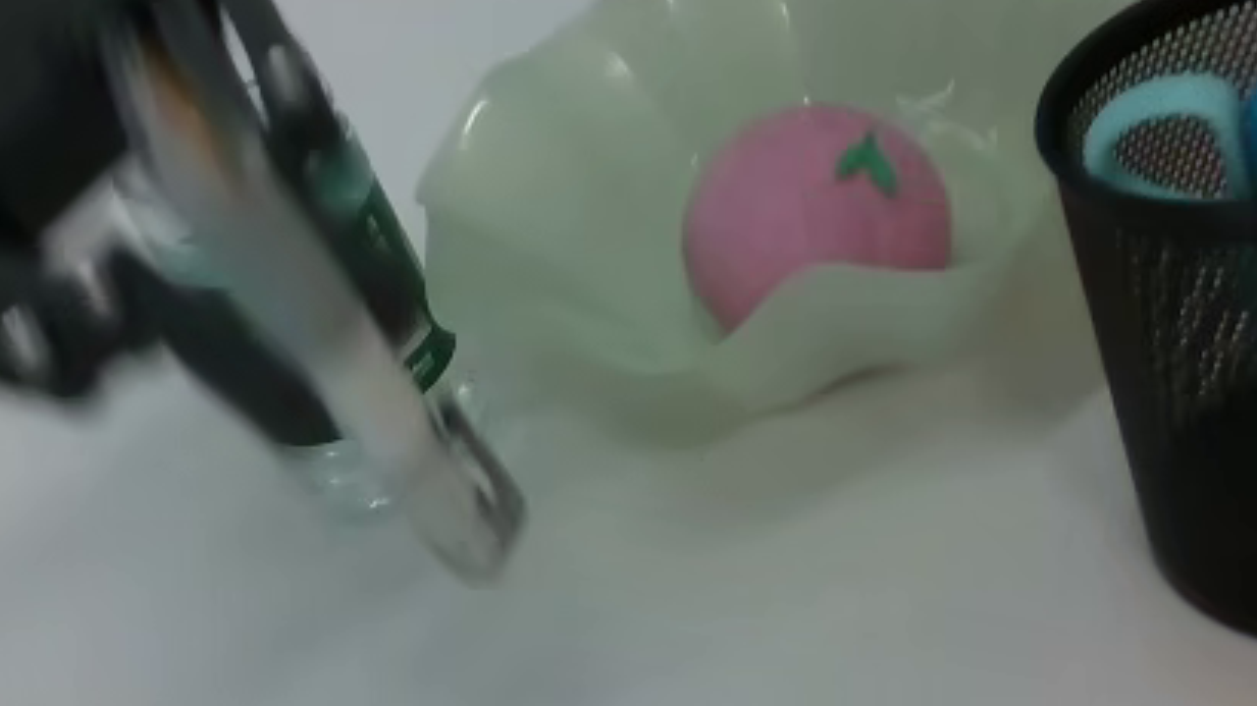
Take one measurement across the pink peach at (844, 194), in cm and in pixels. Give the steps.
True size ~ 6.3 cm
Endpoints: (685, 241), (935, 168)
Size in pixels = sqrt((935 - 685)**2 + (241 - 168)**2) = 260 px
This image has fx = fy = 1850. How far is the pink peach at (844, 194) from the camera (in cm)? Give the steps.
Distance from the camera = focal length * true size / size in pixels = 1850 * 6.3 / 260 = 44.8 cm
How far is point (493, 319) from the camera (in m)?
0.464
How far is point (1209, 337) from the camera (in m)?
0.314
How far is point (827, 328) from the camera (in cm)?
41.9
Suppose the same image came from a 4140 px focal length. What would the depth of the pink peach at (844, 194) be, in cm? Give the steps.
Distance from the camera = focal length * true size / size in pixels = 4140 * 6.3 / 260 = 100.3 cm
